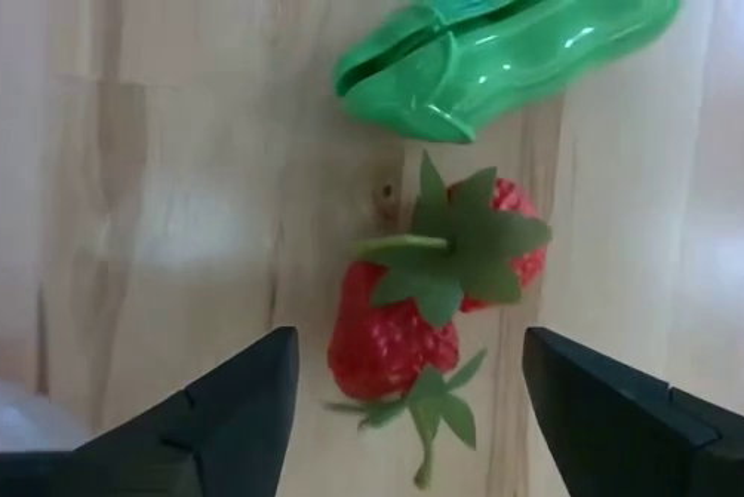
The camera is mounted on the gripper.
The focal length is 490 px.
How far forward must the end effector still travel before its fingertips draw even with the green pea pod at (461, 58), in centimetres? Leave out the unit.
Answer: 1.8
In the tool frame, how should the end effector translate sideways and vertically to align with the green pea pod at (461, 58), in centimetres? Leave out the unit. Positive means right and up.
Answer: 0.7, 6.0
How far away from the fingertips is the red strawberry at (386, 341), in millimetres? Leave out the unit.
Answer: 10
